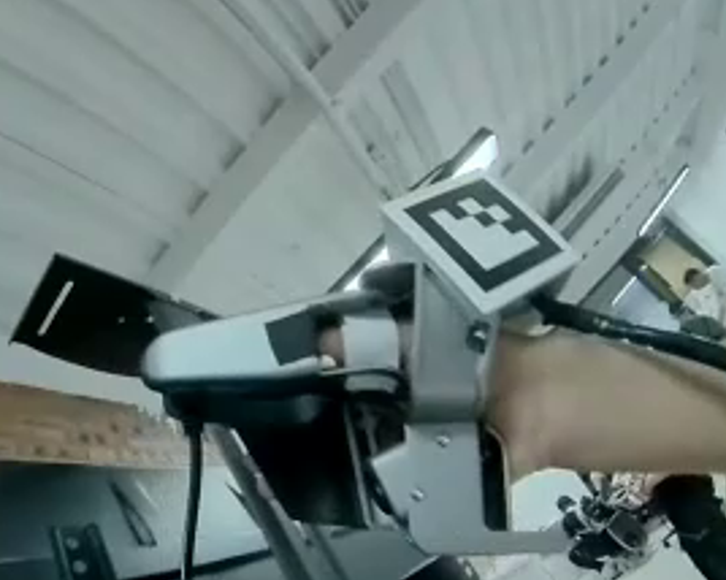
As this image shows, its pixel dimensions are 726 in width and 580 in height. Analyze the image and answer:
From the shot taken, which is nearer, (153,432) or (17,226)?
(17,226)

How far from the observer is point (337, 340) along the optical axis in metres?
0.16

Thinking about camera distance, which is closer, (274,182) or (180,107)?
(180,107)

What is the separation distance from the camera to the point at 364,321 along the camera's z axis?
166 mm

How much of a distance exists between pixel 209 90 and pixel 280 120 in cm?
28.9

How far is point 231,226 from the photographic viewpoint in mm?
1515

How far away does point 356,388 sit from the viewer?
0.16 meters

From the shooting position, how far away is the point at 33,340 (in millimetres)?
288

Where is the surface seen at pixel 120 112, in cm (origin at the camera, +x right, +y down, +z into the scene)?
(-71.0, -61.4, 115.5)

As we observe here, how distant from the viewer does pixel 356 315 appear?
0.547ft

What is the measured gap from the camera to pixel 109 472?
28.0 centimetres

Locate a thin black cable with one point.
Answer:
(193,502)

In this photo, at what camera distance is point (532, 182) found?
3.14 metres

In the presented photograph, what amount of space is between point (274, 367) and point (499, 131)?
2746mm

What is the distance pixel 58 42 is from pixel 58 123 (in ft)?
0.81

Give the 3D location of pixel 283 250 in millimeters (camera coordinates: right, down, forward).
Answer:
(-363, -191, 1961)

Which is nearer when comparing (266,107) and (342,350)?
(342,350)

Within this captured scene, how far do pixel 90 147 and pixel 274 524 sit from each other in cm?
136.8
